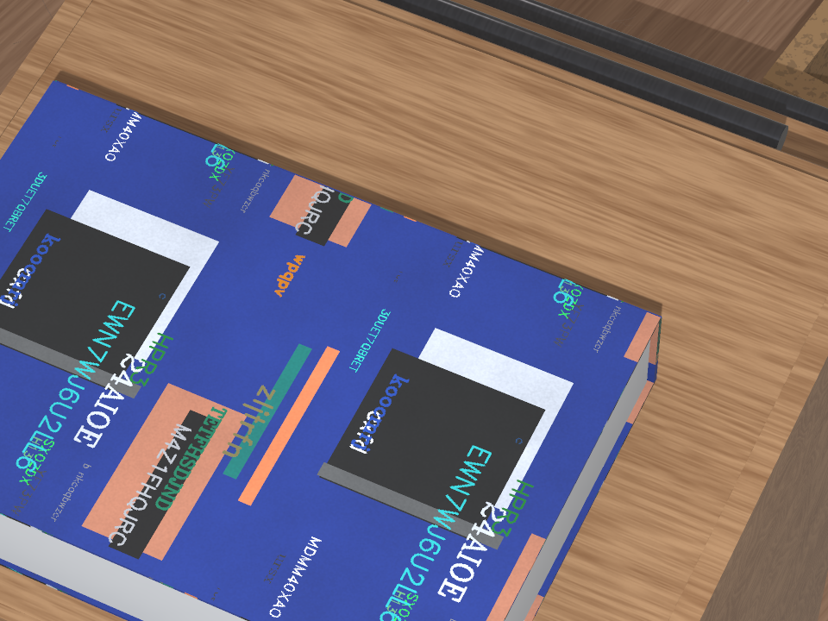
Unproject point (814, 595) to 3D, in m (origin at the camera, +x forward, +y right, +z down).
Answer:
(1.110, 0.144, 0.102)

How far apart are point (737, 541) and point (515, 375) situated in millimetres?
79

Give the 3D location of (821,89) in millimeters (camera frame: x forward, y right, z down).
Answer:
(1311, 173, -94)

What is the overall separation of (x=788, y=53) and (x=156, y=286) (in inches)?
20.39

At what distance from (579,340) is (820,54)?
0.501 metres

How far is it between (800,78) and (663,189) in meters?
0.402

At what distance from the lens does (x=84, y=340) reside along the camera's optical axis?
0.862 meters

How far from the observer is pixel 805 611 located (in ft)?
3.612

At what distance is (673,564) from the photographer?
0.860m

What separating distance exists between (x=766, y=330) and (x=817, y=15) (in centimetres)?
45.8

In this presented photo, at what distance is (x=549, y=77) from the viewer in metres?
0.962

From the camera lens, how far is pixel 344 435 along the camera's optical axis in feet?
2.767

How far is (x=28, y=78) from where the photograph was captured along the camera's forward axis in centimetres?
95.4

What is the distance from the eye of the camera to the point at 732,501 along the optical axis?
0.869 metres

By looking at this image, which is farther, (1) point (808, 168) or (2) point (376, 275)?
(1) point (808, 168)

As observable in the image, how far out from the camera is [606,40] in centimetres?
112.7

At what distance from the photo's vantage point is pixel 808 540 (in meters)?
1.026

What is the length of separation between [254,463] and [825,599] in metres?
0.483

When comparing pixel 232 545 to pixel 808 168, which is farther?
pixel 808 168

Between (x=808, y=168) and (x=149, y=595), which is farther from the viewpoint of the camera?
(x=808, y=168)

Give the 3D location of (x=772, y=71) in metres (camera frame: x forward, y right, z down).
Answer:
(1.317, 0.153, -0.102)
